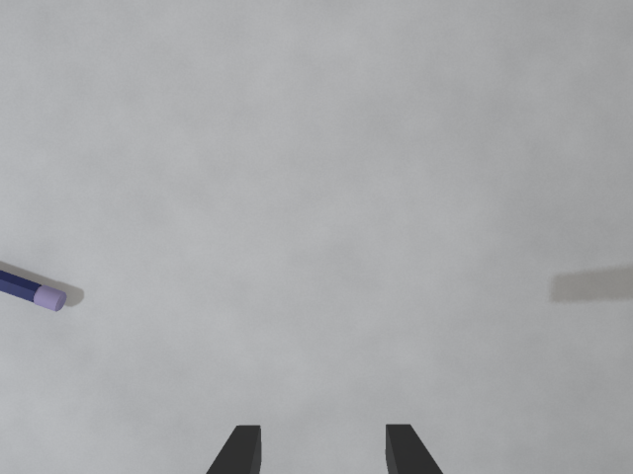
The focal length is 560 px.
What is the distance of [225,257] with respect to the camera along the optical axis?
0.246 meters

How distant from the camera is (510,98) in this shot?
0.776 feet

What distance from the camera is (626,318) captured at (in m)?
0.257

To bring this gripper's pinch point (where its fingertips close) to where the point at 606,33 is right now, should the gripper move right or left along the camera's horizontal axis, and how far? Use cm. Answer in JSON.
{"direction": "right", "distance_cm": 11.8}

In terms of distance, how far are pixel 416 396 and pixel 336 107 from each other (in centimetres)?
13.7

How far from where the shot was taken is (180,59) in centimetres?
23.0

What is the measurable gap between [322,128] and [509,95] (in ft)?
0.261

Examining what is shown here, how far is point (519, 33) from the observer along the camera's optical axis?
0.760 feet

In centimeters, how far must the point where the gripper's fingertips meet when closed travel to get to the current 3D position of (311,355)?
10.6

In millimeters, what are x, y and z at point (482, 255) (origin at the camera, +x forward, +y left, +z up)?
(249, -73, -8)

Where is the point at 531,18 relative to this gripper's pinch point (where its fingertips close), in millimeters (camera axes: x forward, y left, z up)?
(80, -86, 144)

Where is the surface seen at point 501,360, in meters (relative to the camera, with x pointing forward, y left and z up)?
(0.259, -0.085, -0.057)

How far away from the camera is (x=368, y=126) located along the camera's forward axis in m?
0.237

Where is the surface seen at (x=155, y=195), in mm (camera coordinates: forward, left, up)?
(240, 69, 18)

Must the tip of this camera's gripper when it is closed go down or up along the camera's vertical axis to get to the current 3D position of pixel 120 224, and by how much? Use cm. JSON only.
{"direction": "up", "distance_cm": 6.0}

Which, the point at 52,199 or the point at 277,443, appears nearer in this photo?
the point at 52,199

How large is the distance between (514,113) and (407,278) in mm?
84

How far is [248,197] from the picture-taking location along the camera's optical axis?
24.1 cm

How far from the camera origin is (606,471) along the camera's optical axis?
27.1 cm

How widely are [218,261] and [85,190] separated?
0.208 ft

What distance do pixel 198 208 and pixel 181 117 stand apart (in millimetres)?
39

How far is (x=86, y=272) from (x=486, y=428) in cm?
19.6

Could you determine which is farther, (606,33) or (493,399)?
(493,399)

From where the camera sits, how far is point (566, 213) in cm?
24.7

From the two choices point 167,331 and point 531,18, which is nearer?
point 531,18
